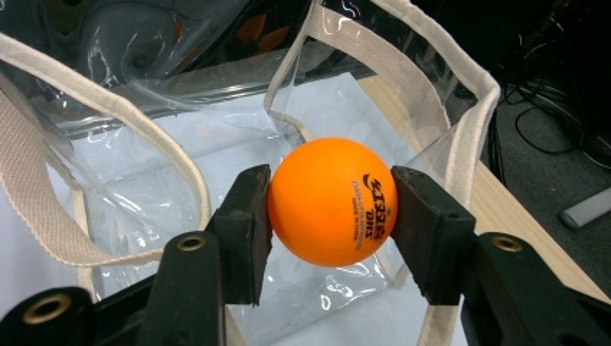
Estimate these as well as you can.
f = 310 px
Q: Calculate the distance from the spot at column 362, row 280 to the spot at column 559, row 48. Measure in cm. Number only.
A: 175.3
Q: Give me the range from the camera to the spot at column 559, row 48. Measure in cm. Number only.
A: 144.4
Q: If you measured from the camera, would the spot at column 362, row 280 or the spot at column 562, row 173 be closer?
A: spot at column 362, row 280
